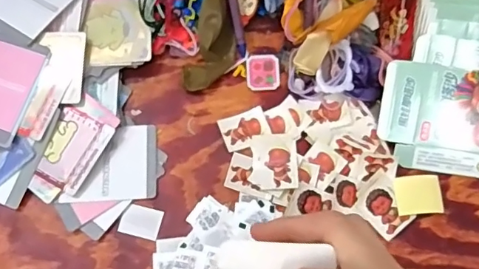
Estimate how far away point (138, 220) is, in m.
0.395
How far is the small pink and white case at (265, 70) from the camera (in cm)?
43.1
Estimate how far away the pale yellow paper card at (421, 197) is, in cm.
39.4
